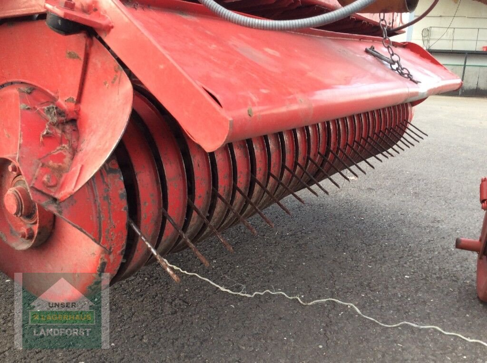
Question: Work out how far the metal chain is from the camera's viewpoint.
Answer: 1.96 metres

